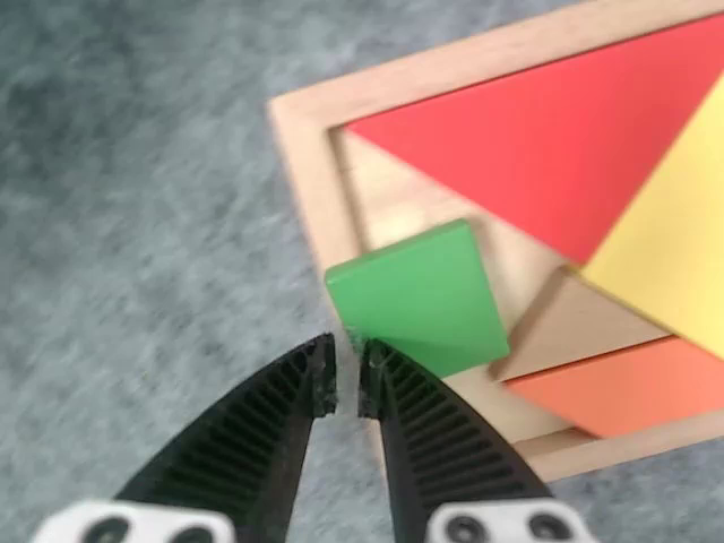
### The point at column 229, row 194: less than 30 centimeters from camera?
yes

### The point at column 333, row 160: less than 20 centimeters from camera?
yes

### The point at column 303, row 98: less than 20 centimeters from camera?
yes

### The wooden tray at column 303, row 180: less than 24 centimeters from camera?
yes

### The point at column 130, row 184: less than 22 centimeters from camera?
yes

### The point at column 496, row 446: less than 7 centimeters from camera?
no

